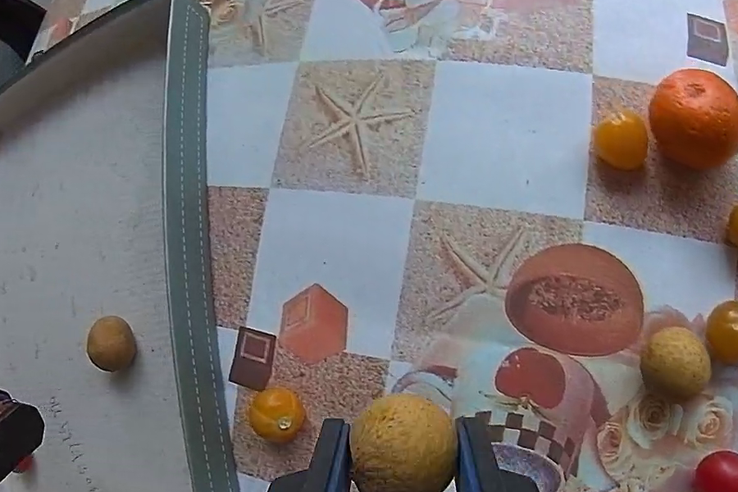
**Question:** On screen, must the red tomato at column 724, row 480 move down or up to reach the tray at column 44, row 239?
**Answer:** up

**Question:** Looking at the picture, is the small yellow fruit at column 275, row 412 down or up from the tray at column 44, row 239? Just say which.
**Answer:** down

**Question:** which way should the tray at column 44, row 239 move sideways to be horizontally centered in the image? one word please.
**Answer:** right

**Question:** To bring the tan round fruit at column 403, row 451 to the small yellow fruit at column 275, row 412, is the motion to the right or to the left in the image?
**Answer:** left

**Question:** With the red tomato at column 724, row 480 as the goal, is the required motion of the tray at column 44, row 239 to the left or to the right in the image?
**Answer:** right

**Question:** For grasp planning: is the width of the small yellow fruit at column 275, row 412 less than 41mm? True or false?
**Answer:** true

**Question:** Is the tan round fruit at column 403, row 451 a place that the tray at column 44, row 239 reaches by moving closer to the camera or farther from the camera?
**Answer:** closer

